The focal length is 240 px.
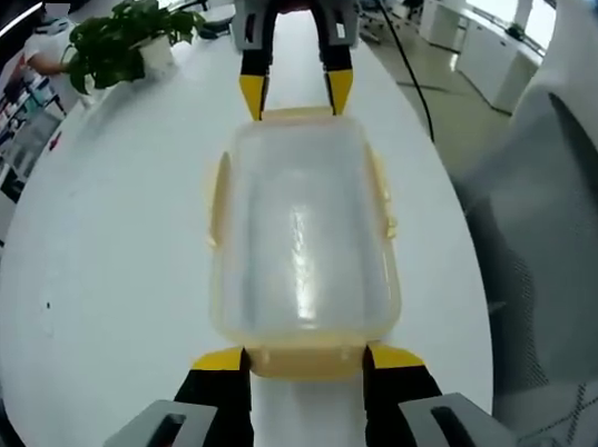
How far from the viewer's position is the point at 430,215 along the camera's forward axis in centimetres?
21.9

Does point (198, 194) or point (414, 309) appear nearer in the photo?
point (414, 309)

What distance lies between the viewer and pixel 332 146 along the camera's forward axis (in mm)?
237

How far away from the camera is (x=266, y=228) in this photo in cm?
21.4

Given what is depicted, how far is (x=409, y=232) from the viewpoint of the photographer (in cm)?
21.2

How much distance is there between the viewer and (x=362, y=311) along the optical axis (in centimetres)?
17.5

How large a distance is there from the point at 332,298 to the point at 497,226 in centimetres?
20.7

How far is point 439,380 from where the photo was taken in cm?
14.5

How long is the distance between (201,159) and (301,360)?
26.3cm

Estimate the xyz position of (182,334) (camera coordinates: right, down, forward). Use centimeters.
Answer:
(-10.9, 10.0, 18.2)

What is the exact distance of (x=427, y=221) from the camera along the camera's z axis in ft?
0.706

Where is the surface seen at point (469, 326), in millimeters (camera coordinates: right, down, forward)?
(160, 94, 163)

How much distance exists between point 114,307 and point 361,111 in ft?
1.320

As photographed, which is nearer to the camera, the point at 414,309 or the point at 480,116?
the point at 414,309

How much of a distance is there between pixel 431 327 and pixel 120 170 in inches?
18.03

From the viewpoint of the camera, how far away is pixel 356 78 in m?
0.346

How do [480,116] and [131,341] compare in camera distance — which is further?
[480,116]
